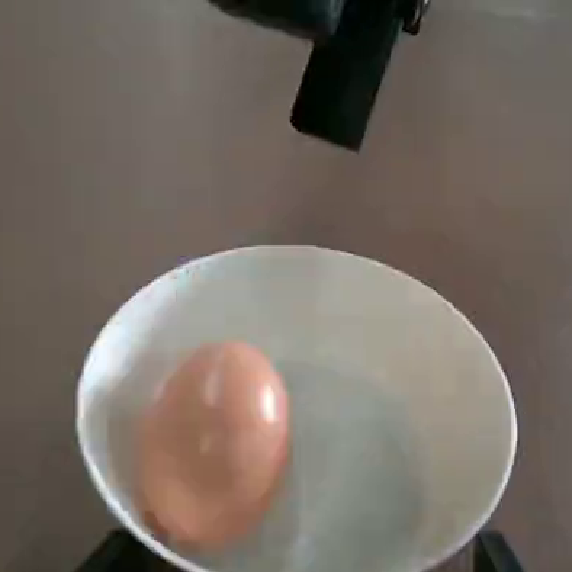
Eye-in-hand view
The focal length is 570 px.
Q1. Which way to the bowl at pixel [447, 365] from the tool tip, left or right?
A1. Pretty sure it's right.

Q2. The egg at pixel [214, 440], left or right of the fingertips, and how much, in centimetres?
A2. 2.5 cm to the left, approximately.

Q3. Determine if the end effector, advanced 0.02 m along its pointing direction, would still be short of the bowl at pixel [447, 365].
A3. yes

